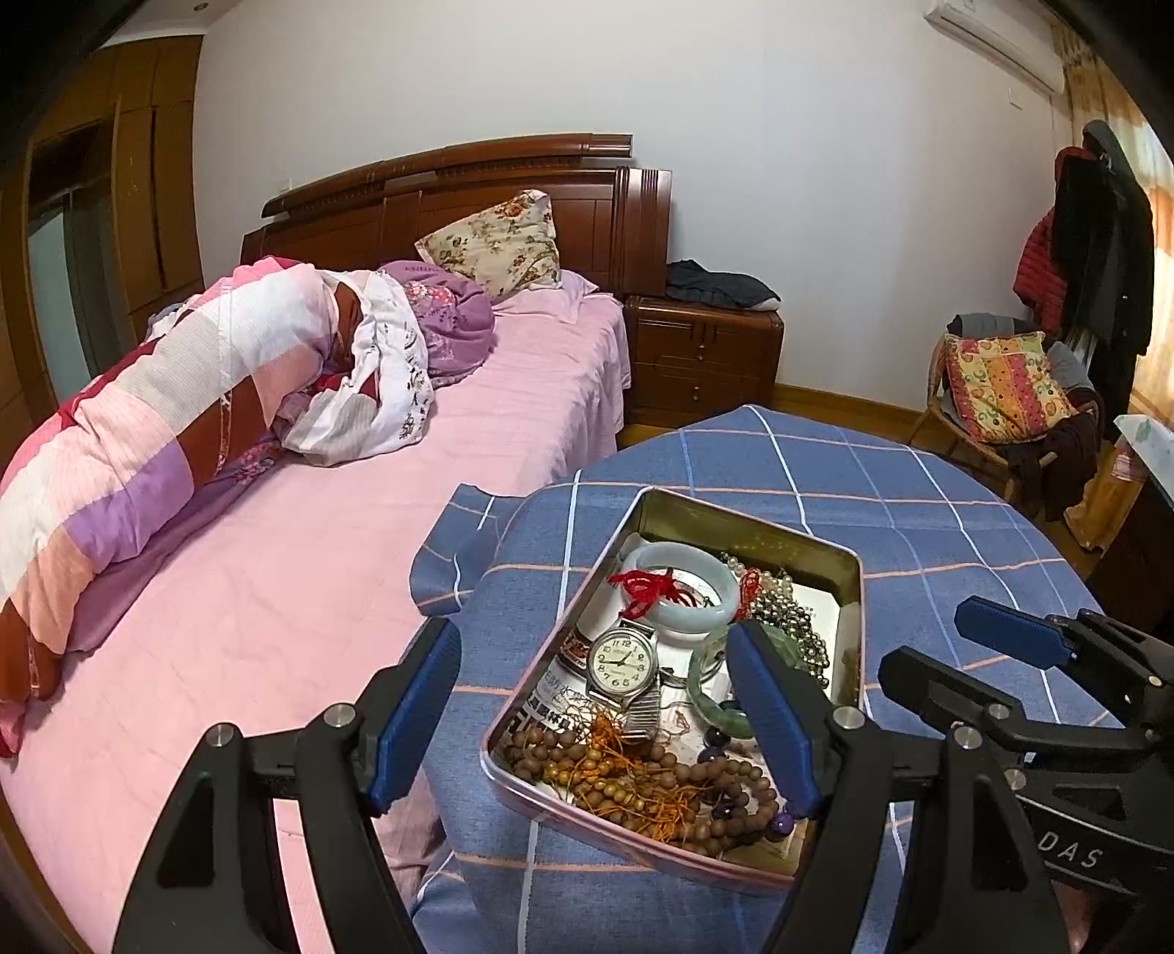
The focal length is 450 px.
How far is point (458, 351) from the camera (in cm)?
87.6
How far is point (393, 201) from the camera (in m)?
1.35
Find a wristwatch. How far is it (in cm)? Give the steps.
Pixel: (621, 660)
Edge pixels: (586, 679), (660, 679)
Size in the image = 660 - 586 = 74 px
Physical size: about 3.6 cm
Distance from the camera = focal length * physical size / size in the image = 450 * 3.6 / 74 = 21.9 cm
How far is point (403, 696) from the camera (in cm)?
8.1
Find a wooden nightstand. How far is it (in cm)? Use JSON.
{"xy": [703, 362], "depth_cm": 143.2}
